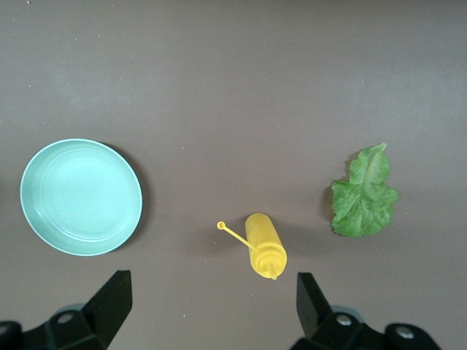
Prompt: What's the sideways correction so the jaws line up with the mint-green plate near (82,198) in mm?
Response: Probably 249 mm to the left.

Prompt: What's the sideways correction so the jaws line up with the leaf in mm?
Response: Probably 234 mm to the right.

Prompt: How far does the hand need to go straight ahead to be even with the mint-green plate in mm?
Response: 320 mm or so.

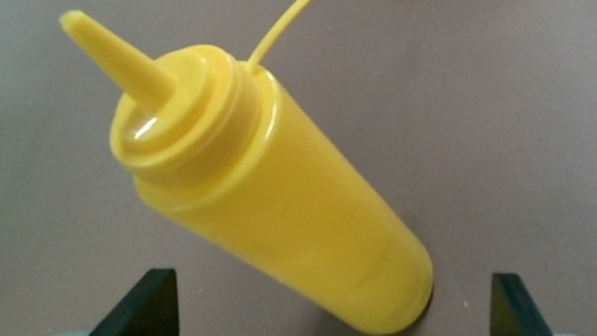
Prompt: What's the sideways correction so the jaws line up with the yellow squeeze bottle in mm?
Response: Probably 26 mm to the left.

